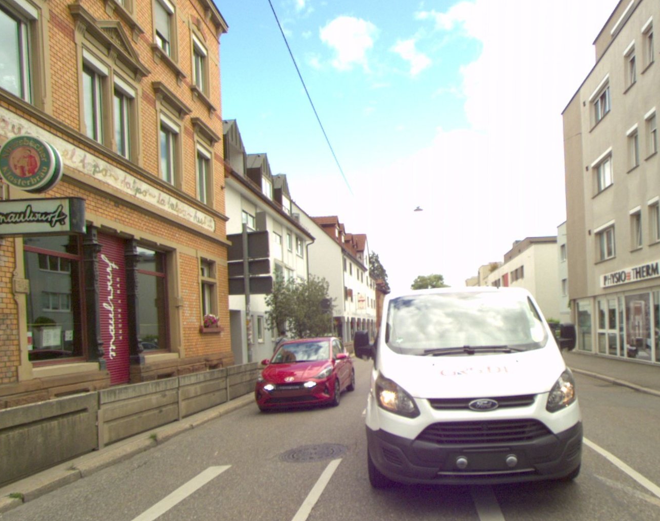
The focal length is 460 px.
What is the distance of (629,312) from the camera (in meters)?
15.2

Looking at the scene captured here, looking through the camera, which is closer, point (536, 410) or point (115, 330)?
point (536, 410)

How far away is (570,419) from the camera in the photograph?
3382 millimetres

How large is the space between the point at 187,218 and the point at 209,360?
398cm

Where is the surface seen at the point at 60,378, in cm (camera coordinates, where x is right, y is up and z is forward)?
(-446, -206, 852)

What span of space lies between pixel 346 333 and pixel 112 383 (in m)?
34.5

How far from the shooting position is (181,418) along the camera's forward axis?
8.64 meters

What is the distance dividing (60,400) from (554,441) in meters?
8.09

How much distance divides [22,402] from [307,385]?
4434 millimetres

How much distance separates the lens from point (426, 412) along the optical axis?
11.1 ft

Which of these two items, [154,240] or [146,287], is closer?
[154,240]

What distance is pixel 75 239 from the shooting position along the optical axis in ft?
24.0

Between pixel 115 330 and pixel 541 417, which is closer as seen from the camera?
pixel 541 417

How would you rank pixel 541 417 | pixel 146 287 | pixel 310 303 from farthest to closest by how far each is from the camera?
pixel 310 303, pixel 146 287, pixel 541 417

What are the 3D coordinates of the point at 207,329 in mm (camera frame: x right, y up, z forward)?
(-3363, -2052, 13822)

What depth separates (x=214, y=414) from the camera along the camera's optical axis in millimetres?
9809

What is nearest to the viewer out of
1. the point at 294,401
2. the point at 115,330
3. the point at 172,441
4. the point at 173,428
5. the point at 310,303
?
the point at 172,441

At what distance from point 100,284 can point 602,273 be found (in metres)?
17.1

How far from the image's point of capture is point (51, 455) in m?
5.79

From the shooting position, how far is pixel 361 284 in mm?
54245

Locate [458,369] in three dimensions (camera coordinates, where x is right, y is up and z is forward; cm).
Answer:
(114, -95, 385)

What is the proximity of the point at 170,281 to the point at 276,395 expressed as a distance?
16.1ft

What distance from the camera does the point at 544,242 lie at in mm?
51745
